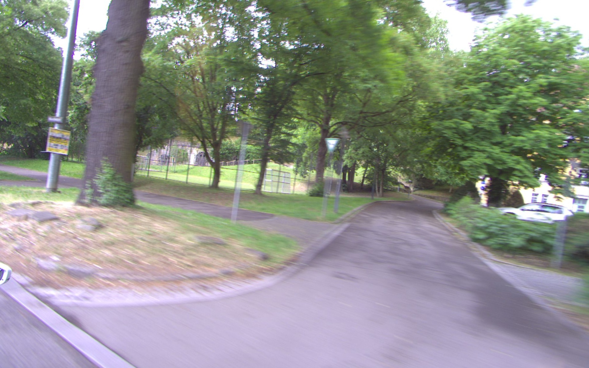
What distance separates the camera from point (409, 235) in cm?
1065

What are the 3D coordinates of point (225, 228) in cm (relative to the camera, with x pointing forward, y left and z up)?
(746, 173, -86)

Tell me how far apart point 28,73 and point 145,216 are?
18506 mm

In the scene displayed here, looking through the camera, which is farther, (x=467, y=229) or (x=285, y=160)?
(x=285, y=160)

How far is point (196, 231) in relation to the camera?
6.09 metres

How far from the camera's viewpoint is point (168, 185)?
61.9 ft

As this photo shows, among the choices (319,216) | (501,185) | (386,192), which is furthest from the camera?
(386,192)

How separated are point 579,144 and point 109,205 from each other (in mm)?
24902

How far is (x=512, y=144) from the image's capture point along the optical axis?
19.7m

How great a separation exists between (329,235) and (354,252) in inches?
67.5

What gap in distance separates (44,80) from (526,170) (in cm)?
2900

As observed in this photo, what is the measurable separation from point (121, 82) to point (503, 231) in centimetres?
1098

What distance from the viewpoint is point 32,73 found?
1796 cm

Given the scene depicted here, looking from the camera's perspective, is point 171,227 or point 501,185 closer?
point 171,227

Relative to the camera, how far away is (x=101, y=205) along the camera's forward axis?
6.07m

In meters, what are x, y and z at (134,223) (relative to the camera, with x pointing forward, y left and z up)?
(5.73, 3.04, -0.56)

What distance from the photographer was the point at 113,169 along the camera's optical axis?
243 inches

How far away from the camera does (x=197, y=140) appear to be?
64.4 ft

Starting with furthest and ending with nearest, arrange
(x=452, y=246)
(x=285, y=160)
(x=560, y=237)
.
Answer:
(x=285, y=160)
(x=452, y=246)
(x=560, y=237)

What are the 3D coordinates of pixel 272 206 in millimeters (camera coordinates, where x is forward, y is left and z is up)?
(13816, 1072, -625)

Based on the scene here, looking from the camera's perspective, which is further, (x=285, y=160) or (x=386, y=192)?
(x=386, y=192)

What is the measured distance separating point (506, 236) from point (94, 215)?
425 inches

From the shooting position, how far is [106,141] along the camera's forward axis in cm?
606
